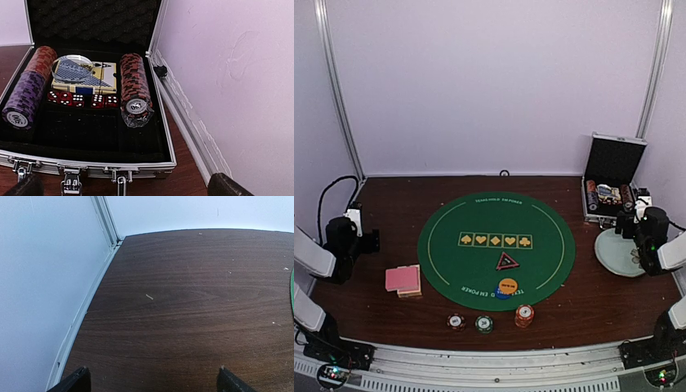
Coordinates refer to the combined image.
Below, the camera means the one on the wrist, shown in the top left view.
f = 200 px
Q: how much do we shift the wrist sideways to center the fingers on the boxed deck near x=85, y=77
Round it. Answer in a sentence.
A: It's 5 cm to the left.
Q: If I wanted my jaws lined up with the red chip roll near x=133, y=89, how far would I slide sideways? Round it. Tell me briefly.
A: Close to 1 cm to the right.
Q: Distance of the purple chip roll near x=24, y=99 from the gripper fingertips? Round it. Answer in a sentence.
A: It's 17 cm.
